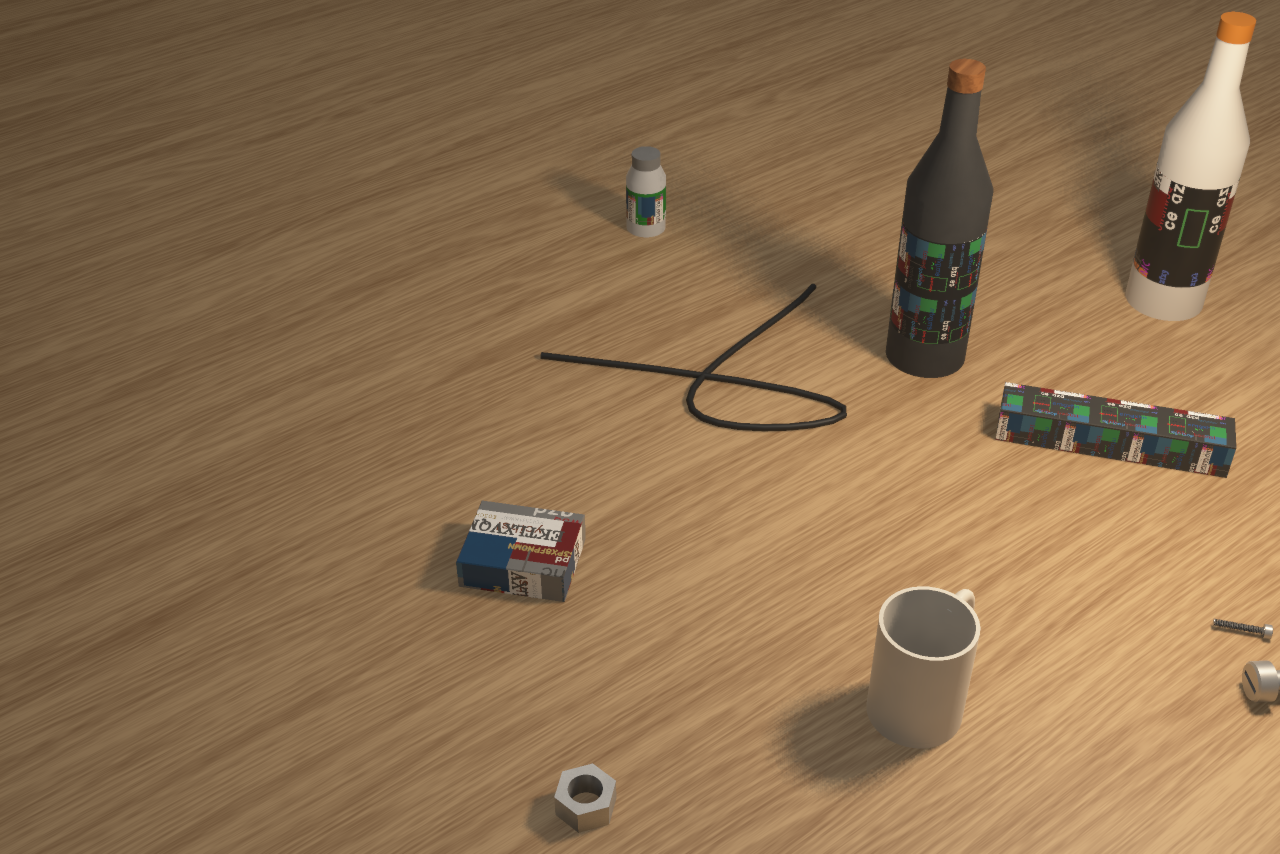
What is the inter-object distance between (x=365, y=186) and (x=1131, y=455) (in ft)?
2.890

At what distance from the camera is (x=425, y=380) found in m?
1.432

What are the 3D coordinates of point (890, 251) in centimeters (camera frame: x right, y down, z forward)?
(26.5, -18.5, 160.0)

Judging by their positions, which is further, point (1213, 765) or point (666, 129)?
point (666, 129)

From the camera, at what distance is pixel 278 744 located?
43.36 inches

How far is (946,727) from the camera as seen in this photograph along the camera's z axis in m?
1.089

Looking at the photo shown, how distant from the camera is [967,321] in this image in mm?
1407

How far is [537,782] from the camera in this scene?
1.075 meters

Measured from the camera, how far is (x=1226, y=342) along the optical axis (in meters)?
1.475

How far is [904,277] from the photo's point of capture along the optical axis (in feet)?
4.539

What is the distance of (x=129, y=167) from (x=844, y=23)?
0.938 metres

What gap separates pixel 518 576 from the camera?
3.939 ft

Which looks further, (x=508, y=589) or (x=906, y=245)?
(x=906, y=245)

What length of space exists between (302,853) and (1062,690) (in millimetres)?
565

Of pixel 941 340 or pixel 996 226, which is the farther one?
pixel 996 226

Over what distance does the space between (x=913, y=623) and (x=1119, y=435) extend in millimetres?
334

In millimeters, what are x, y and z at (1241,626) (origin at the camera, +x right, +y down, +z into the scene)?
(468, 155, 1178)
